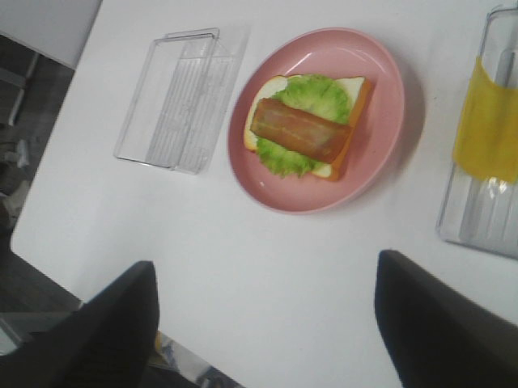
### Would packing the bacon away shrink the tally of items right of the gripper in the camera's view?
yes

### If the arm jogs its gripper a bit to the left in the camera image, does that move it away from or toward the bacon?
away from

